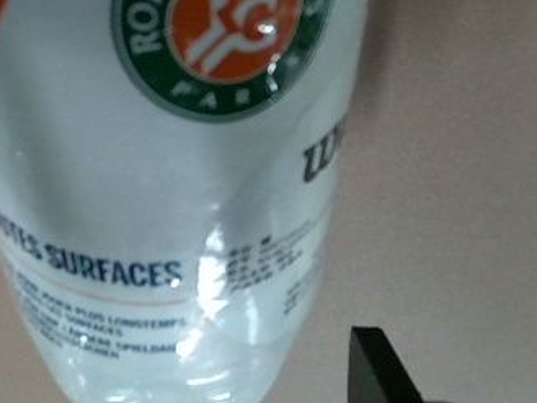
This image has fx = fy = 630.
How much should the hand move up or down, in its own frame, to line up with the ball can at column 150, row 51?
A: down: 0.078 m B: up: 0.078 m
B
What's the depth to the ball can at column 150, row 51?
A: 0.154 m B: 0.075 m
B
